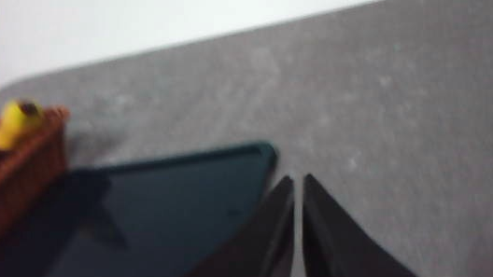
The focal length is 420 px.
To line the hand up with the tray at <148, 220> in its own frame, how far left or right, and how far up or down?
In the end effector's frame, pointing the fingers straight at the tray at <148, 220> calls for a shift of 12.9 cm to the left and 17.1 cm down.
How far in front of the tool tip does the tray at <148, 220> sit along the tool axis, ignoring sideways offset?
About 20.0 cm, forward only.
